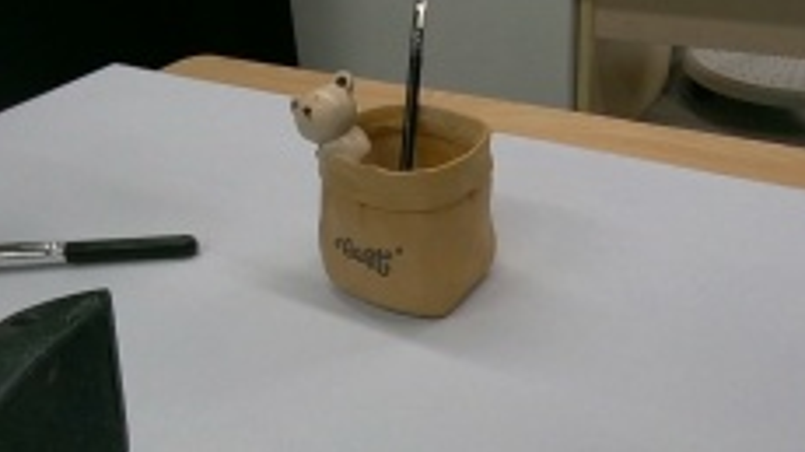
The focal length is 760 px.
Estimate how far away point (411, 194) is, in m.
0.31
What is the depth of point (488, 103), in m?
0.61
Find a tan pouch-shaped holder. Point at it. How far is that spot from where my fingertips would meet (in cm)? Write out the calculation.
Where the fingertips would meet: at (460, 314), depth ≈ 11.2 cm
Tan pouch-shaped holder: at (404, 218), depth ≈ 32.1 cm
Forward = object depth - fingertip depth = 32.1 - 11.2 = 20.9 cm
Right of the fingertips ≈ -0.7 cm
Down from the fingertips ≈ -2.8 cm
Straight-line distance = sqrt(forward^2 + right^2 + down^2) = sqrt(20.9^2 + (-0.7)^2 + (-2.8)^2) = 21.1 cm
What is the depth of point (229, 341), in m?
0.35
